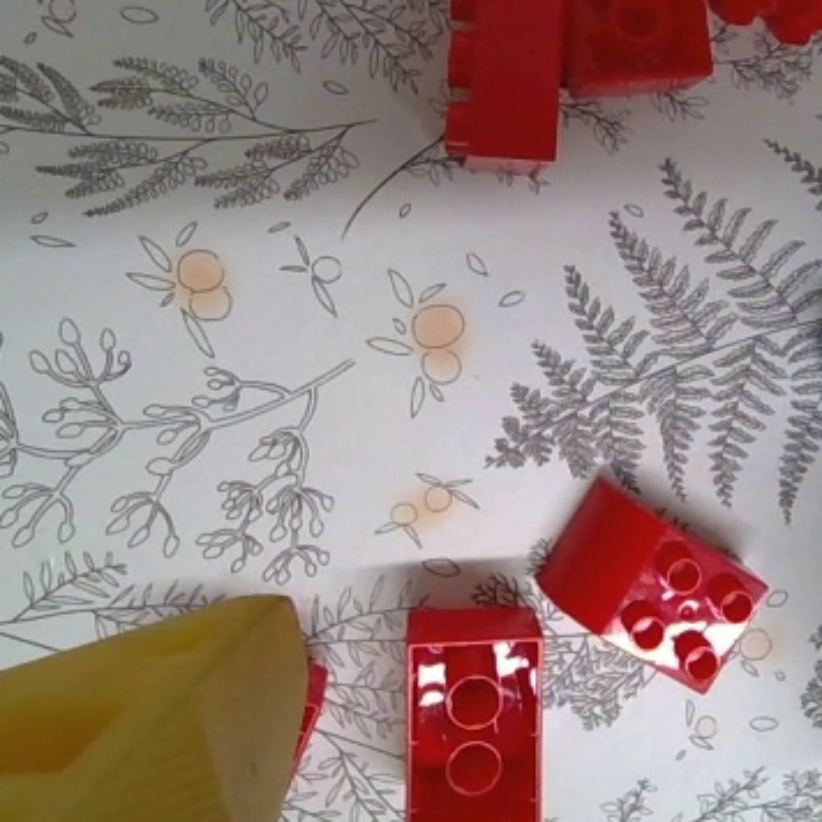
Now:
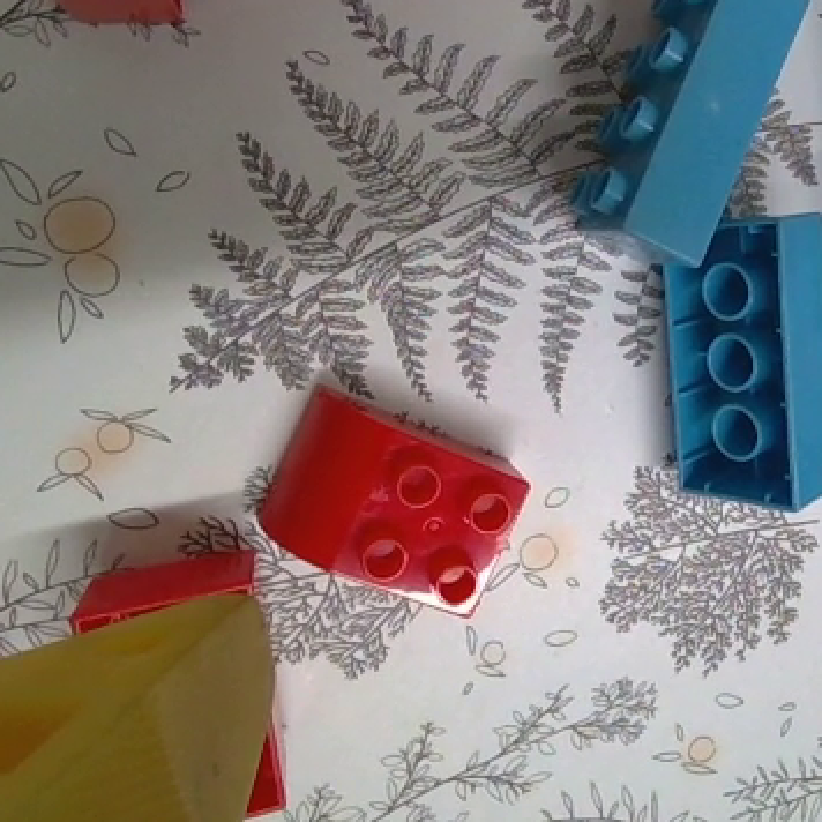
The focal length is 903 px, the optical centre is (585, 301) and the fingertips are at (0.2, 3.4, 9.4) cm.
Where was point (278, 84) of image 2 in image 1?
[601, 229]
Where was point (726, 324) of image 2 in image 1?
out of view
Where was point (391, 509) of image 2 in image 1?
[655, 591]
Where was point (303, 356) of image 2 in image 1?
[590, 451]
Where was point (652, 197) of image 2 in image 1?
out of view
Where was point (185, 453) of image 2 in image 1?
[488, 519]
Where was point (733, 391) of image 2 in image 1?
out of view
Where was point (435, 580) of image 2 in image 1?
[683, 658]
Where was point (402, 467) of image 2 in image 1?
[672, 558]
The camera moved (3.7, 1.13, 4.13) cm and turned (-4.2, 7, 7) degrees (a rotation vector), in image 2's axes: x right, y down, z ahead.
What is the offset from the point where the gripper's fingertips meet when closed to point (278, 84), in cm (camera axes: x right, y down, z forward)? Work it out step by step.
Same point in image 1: (601, 229)
Lens distortion: small
Corrected for the turn = (601, 229) rotated by (4.2, -7, -7) degrees = (477, 167)
Disparity in x = 477 - 278 = 199 px
Pixels from centre = 477 - 585 = -108 px
Depth = (focal length * move right - pixels from centre * move ahead) / disparity = (903 * 3.7 - (-108) * 4.13) / 199 = (3341.1 - (-446.04)) / 199 = 3787.14 / 199 = 19.0 cm
Right of the camera = (x - centre x) * depth / focal length = (278 - 585) * 19.0 / 903 = -6.5 cm
Down from the camera = (y - centre y) * depth / focal length = (84 - 301) * 19.0 / 903 = -4.6 cm
From the fingertips = (right, down, depth) - fingertips = (-6.5, -4.6, 19.0) - (0.2, 3.4, 9.4) = (-6.7, -8.0, 9.6) cm
Between the fingers? no
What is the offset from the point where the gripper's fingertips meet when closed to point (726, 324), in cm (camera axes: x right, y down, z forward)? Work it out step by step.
Same point in image 1: out of view, so can't triangulate
Estimated depth: about 20.8 cm
Right of the camera = (x - centre x) * depth / focal length = (726 - 585) * 20.8 / 903 = 3.2 cm
Down from the camera = (y - centre y) * depth / focal length = (324 - 301) * 20.8 / 903 = 0.5 cm
From the fingertips = (right, down, depth) - fingertips = (3.2, 0.5, 20.8) - (0.2, 3.4, 9.4) = (3.0, -2.9, 11.4) cm
Between the fingers? no
